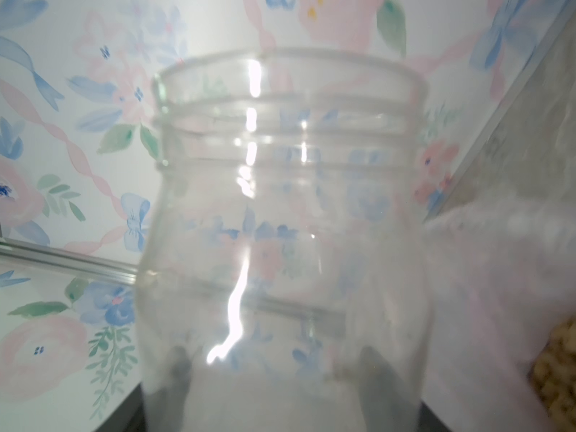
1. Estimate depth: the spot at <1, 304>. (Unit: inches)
17 in
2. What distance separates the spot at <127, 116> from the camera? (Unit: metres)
0.44 m
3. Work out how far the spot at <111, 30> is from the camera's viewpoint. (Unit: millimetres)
378 mm
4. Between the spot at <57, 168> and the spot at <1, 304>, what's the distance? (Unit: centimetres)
27 cm
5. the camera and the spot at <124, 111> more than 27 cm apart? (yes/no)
yes
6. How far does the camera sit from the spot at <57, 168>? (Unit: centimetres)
46 cm
